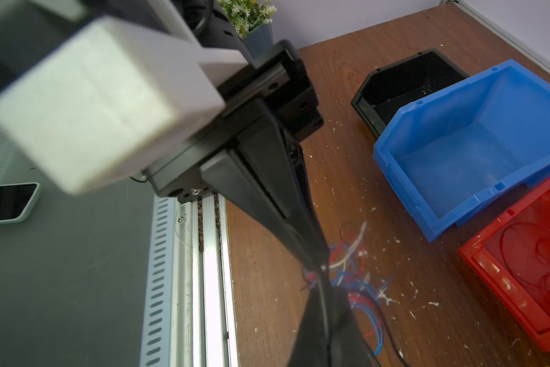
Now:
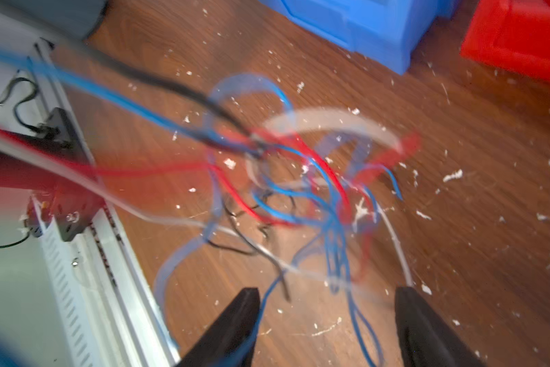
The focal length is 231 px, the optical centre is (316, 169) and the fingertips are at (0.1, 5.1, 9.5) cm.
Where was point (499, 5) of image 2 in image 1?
[477, 245]
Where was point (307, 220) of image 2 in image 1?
[349, 282]
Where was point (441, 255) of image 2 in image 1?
[414, 340]
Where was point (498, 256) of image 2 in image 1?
[440, 355]
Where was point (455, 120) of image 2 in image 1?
[443, 277]
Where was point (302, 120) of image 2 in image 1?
[368, 226]
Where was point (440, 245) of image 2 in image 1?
[415, 334]
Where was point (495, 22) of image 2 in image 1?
[474, 250]
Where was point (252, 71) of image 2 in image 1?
[350, 183]
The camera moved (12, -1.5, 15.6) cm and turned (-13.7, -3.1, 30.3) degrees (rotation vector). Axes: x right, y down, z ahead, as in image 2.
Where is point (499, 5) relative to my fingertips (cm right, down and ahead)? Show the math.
Match in image 1: (477, 245)
Lens distortion: small, but non-square pixels can throw off triangulation
Depth by eye ≈ 12.3 cm
Right of the camera ≈ 9.7 cm
Down from the camera ≈ -8.2 cm
Offset = (right, down, depth) − fingertips = (9.7, -8.2, 12.3) − (0.1, 5.1, 9.5) = (9.6, -13.3, 2.8) cm
Would the fingertips close on that exact spot? no
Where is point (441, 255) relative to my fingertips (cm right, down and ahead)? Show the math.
Match in image 1: (414, 340)
Lens distortion: small, but non-square pixels can throw off triangulation
Depth by eye ≈ 15.0 cm
Right of the camera ≈ 8.1 cm
Down from the camera ≈ 5.2 cm
Offset = (right, down, depth) − fingertips = (8.1, 5.2, 15.0) − (0.1, 5.1, 9.5) = (8.0, 0.1, 5.5) cm
Would the fingertips close on that exact spot? no
